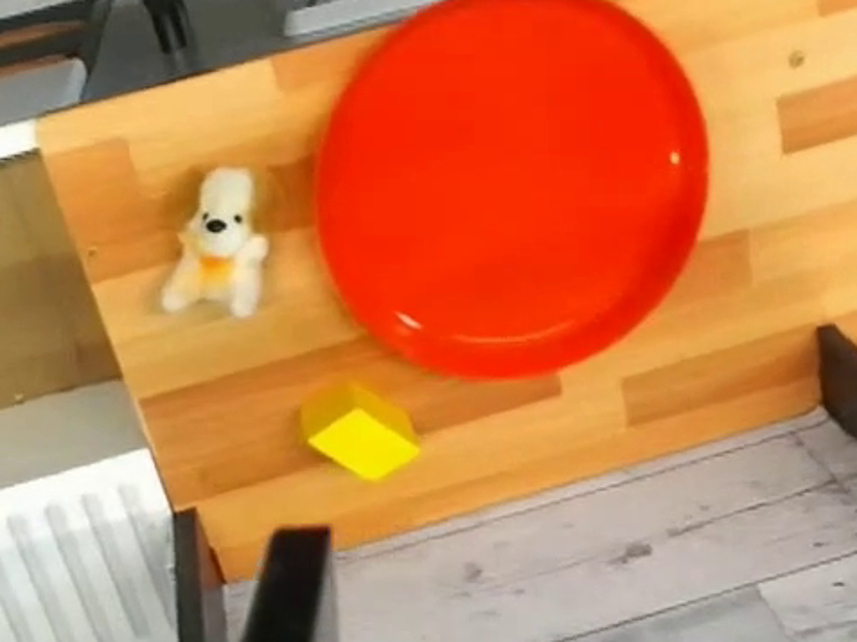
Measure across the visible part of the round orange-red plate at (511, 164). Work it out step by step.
Real size ≈ 17.4 cm
Edges: (317, 180), (706, 180)
Size in the image = 706 − 317 = 389 px
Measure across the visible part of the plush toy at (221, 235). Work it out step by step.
Real size ≈ 5.7 cm
Edges: (210, 298), (233, 167)
Size in the image = √((233 − 210)² + (298 − 167)²) = 133 px
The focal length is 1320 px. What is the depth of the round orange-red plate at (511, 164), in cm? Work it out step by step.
Depth = focal length × real size ÷ size in the image = 1320 × 17.4 ÷ 389 = 59.0 cm
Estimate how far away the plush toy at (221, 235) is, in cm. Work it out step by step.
Depth = focal length × real size ÷ size in the image = 1320 × 5.7 ÷ 133 = 56.6 cm
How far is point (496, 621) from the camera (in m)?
0.577
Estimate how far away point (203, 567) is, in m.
0.602
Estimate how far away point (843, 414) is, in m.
0.642
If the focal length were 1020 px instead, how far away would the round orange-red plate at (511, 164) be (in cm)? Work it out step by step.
Depth = focal length × real size ÷ size in the image = 1020 × 17.4 ÷ 389 = 45.6 cm
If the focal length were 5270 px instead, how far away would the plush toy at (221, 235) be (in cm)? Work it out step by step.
Depth = focal length × real size ÷ size in the image = 5270 × 5.7 ÷ 133 = 225.9 cm
